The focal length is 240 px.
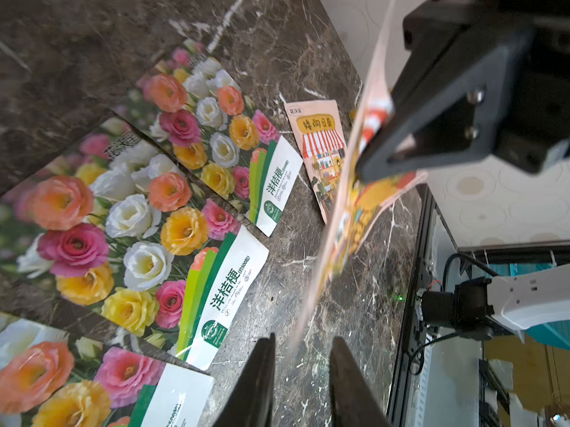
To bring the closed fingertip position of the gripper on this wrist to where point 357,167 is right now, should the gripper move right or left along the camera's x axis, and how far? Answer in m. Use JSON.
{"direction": "right", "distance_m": 0.035}

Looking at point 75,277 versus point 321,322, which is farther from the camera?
point 321,322

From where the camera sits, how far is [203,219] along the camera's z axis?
0.22 meters

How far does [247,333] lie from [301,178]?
184 mm

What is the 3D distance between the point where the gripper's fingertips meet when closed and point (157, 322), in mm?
140

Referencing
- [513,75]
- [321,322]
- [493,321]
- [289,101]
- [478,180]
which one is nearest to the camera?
[513,75]

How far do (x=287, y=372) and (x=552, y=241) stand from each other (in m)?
0.78

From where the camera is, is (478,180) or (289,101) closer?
(289,101)

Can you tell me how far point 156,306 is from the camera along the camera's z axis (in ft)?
0.62

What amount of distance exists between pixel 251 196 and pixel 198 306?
110 millimetres

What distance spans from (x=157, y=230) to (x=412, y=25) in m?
0.22

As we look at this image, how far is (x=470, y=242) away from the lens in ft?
2.33

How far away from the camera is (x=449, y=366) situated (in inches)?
21.50

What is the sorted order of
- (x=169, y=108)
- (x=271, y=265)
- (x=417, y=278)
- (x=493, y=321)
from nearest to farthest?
(x=169, y=108), (x=271, y=265), (x=493, y=321), (x=417, y=278)

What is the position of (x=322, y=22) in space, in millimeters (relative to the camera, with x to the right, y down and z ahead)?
(66, -310, 411)

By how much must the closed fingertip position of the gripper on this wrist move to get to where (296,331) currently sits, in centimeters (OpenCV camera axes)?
(0.7, 7.7, 17.9)

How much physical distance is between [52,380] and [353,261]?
12.91 inches

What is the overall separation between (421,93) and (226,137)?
0.621ft

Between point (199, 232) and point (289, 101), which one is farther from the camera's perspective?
point (289, 101)

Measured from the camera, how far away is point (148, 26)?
22.0 cm

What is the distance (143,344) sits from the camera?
0.604 ft

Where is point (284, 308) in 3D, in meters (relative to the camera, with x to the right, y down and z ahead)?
(0.000, 0.100, 0.270)

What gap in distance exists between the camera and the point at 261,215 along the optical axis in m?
0.26

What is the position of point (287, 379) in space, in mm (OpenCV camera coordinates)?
(4, 167, 259)

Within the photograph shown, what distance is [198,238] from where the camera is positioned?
8.59 inches

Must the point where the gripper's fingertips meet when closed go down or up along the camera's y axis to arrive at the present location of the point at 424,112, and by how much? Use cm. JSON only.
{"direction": "up", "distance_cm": 9.7}

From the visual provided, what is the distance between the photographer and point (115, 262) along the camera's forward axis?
178 mm
